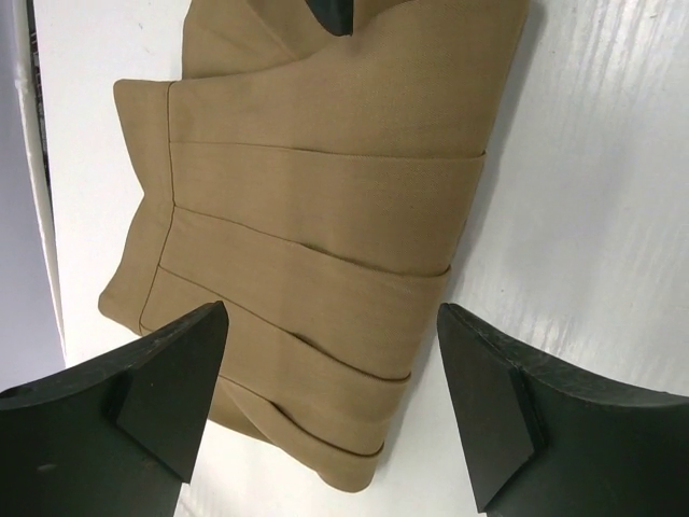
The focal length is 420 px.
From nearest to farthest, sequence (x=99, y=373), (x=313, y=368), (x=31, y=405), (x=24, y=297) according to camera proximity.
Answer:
(x=31, y=405) → (x=99, y=373) → (x=313, y=368) → (x=24, y=297)

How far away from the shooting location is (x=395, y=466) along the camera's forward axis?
242mm

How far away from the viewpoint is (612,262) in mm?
161

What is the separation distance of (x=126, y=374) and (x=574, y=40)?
181 millimetres

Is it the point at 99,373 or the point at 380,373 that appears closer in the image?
the point at 99,373

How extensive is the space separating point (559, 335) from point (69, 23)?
1.512ft

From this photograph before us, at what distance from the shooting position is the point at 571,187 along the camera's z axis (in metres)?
0.164

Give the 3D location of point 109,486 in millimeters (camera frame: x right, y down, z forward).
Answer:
(-45, 42, 79)

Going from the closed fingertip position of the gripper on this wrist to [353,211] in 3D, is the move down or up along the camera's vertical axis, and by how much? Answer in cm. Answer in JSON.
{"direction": "up", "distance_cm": 4.0}

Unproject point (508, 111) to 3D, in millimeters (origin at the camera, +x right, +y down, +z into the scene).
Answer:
(66, -63, 172)

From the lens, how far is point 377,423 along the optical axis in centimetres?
21.1

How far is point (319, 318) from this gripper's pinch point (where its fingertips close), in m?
0.064

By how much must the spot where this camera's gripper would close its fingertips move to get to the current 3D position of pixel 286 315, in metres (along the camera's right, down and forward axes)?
(-0.027, 0.011, 0.076)

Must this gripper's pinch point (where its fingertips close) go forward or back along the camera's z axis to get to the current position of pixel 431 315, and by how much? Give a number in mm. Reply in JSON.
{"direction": "forward", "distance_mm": 43}

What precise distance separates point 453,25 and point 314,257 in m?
0.115

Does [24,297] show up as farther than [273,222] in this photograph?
Yes

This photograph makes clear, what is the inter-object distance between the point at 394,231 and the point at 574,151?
7.6 cm

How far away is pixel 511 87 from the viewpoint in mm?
170

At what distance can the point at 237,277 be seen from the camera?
0.244 meters

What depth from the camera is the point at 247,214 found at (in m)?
0.235

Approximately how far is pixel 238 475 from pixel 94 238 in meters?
0.269

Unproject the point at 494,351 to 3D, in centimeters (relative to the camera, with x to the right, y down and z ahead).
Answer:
(3.4, 2.0, 9.7)

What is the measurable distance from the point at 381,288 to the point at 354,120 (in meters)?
0.074

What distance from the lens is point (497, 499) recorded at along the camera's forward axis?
95 mm

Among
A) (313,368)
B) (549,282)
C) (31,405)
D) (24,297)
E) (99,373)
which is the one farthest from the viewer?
(24,297)

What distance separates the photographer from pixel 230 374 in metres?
0.251

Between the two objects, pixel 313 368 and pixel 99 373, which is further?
pixel 313 368
